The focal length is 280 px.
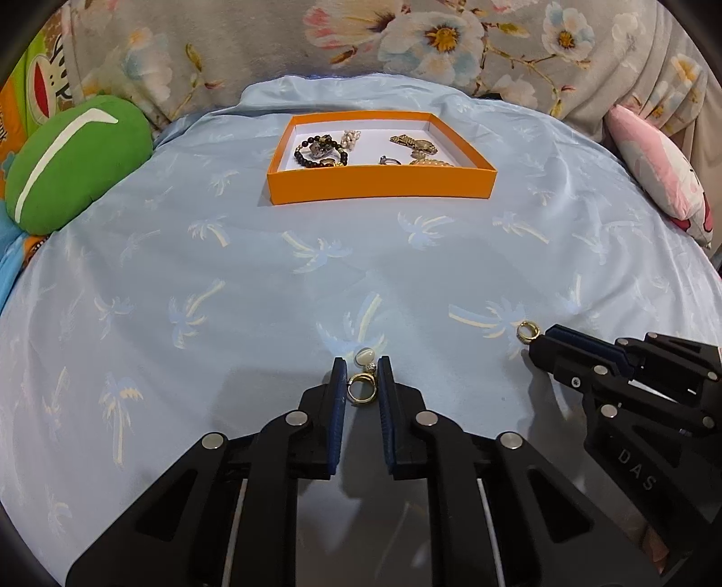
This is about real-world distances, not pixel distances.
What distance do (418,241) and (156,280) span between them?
198 mm

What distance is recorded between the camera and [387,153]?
0.302 meters

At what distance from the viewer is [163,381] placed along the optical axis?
0.119 metres

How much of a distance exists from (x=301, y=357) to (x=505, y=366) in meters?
0.106

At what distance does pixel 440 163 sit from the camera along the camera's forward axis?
0.269 m

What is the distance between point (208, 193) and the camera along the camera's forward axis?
24.7 centimetres

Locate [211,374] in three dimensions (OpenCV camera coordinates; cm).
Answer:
(-7.8, 4.2, 12.5)

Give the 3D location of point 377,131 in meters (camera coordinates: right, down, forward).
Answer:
(0.023, -0.233, 0.352)

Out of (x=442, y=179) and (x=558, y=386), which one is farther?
(x=442, y=179)

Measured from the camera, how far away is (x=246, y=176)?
0.877ft

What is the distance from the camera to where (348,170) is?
0.209 meters

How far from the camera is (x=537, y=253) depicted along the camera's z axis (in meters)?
0.189

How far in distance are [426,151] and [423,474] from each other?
0.336m

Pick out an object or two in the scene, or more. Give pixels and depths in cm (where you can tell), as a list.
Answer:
- orange box [381,182]: 22.0 cm
- floral blanket [406,40]
- green cushion [76,163]
- pink pillow [654,176]

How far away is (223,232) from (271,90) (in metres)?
0.356

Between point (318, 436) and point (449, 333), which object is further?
point (449, 333)

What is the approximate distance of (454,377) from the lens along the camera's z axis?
0.127 m

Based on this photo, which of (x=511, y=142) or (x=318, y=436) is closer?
(x=318, y=436)
